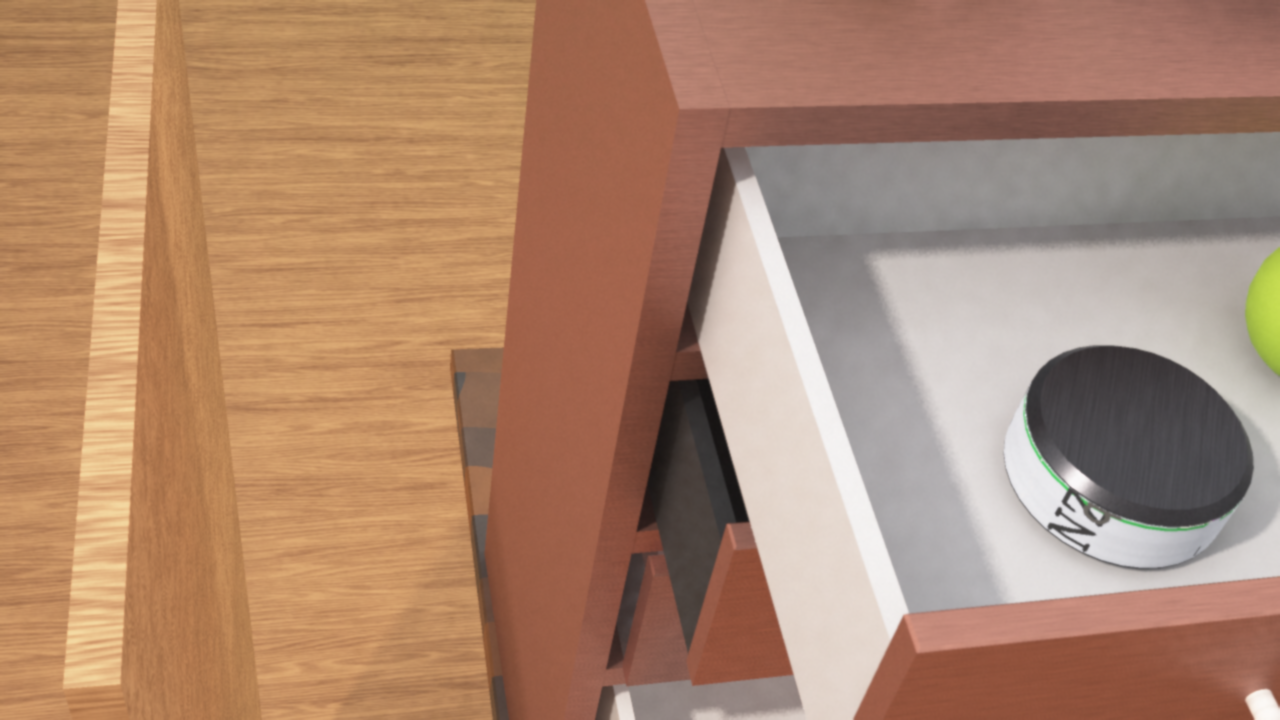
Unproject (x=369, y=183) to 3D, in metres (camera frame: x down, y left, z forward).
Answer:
(-0.316, 0.484, 2.713)

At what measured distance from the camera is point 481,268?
8.560 feet

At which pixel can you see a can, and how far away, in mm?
(1127, 456), 543 mm

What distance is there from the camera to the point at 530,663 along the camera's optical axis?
927 mm

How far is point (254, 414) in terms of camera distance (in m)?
2.338

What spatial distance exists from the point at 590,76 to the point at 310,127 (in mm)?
2247

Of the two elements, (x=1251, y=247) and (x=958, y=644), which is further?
(x=1251, y=247)

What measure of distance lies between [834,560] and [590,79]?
0.268 metres

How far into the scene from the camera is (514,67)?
117.56 inches

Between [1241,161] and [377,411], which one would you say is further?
[377,411]

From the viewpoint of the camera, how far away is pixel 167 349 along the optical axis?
0.798 meters

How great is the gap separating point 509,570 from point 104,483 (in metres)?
0.415

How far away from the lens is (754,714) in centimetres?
91.2

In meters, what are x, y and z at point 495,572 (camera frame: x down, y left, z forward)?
(0.151, 0.102, 1.075)

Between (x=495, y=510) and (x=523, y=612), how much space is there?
124mm

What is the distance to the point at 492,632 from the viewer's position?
109.3cm

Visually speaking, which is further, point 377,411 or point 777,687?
point 377,411

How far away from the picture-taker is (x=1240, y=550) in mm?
566
